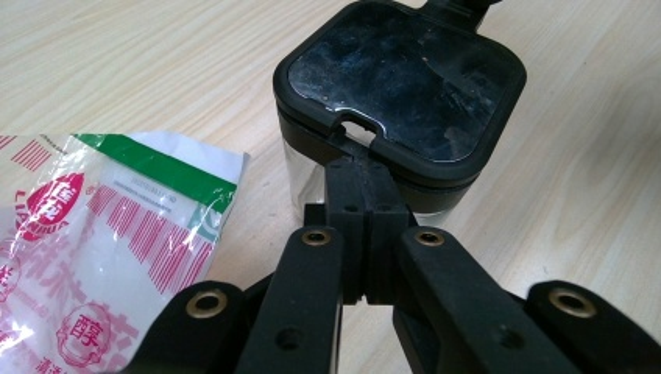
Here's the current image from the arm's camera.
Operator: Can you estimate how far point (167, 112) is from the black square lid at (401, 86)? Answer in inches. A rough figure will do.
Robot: 7 in
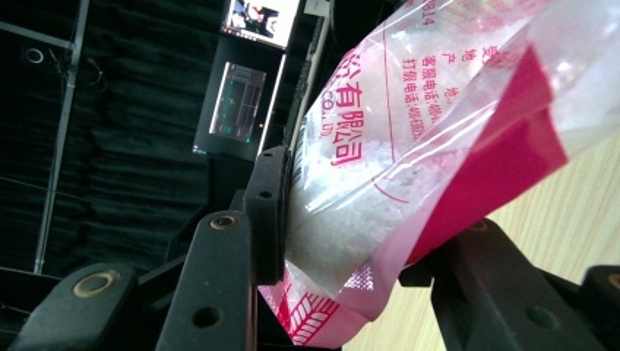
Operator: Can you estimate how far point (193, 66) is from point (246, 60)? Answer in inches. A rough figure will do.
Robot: 22 in
